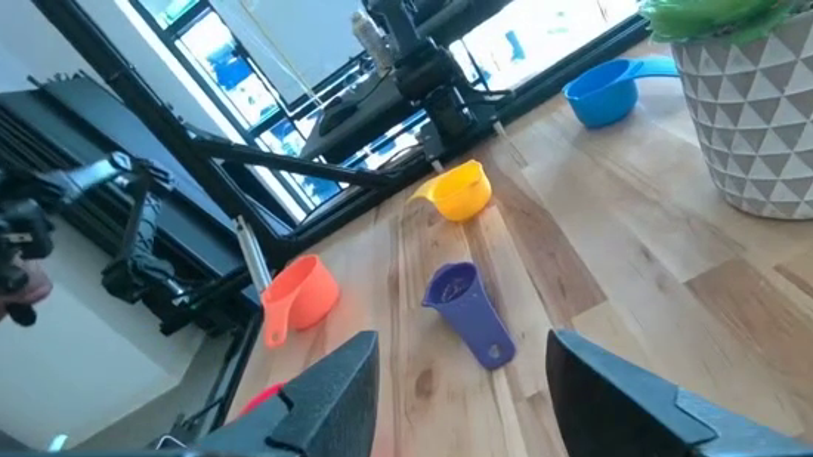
If this photo were rotated 180 degrees, which side of the yellow cup @ column 458, row 191 would the orange cup @ column 300, row 296 be on: right or left? Return JSON. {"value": "right"}
Once the picture is given a quarter turn to the right, is the yellow cup @ column 458, row 191 positioned higher or lower than the orange cup @ column 300, row 296? Return JSON. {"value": "lower"}
